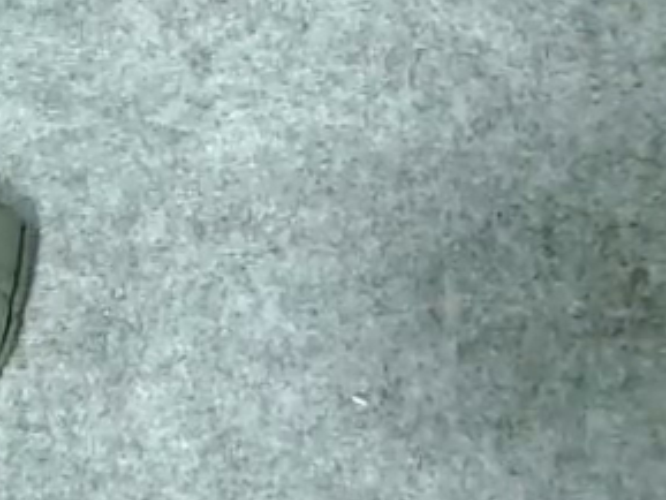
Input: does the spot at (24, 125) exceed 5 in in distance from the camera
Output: yes
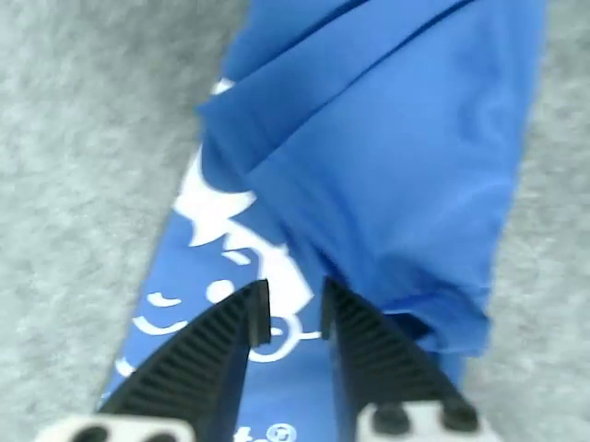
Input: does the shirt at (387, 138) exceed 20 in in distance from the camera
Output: no
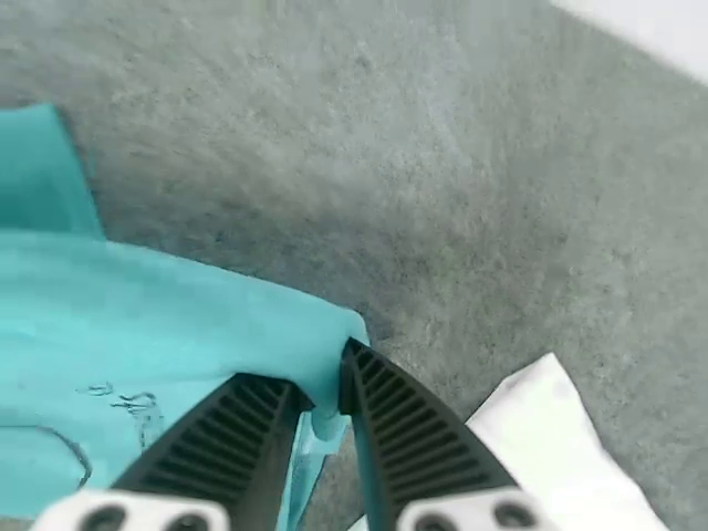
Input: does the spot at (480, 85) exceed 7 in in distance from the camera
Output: yes
